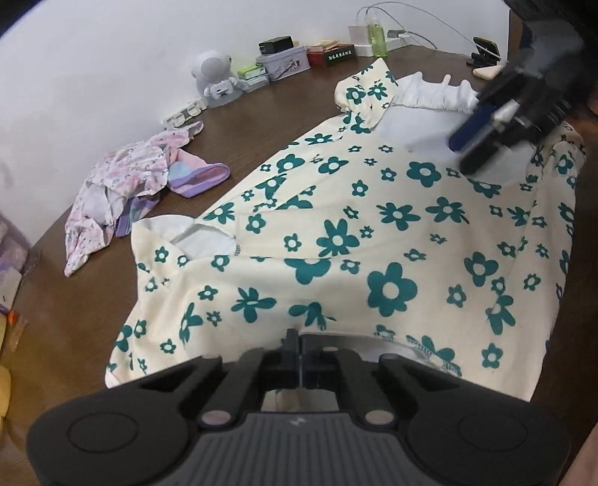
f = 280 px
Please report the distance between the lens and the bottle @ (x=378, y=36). Approx. 18.2 inches.
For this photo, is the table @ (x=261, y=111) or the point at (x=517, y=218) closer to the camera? The point at (x=517, y=218).
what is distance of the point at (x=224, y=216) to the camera Approx. 9.7 inches.
